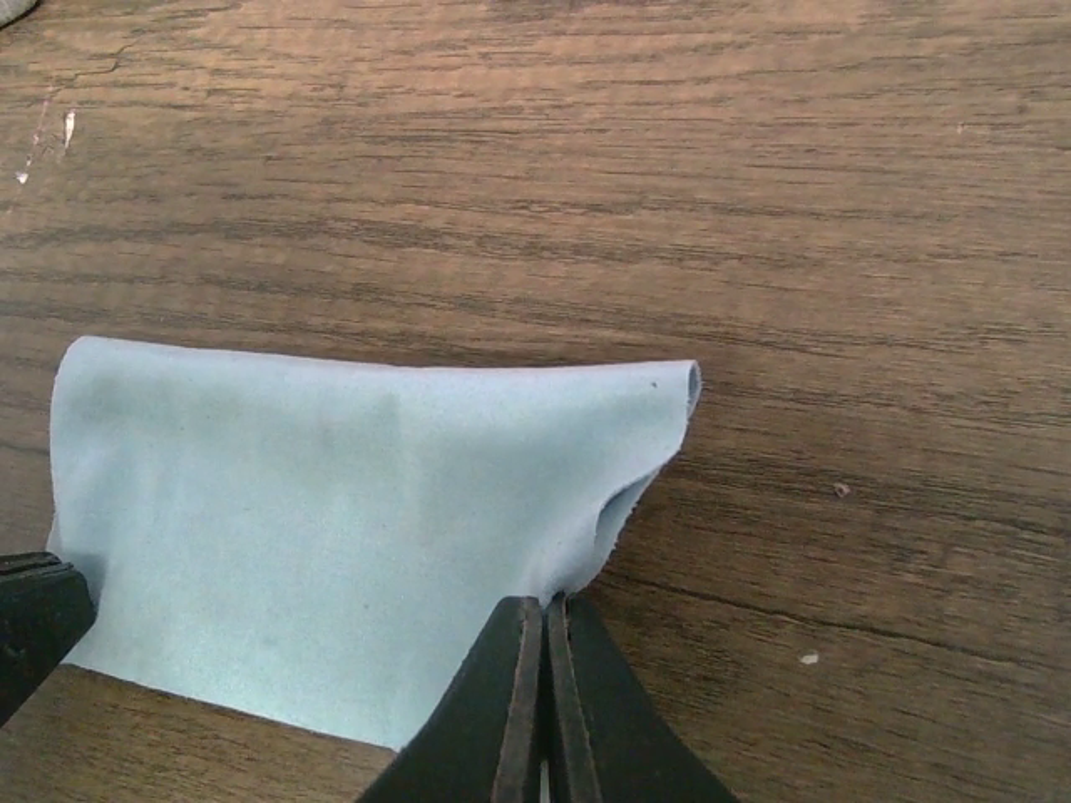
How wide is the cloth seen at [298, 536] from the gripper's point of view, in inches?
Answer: The true width of the cloth seen at [298, 536] is 2.7 in.
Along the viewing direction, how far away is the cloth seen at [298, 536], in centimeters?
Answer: The camera is separated from the cloth seen at [298, 536] by 12.6 cm.
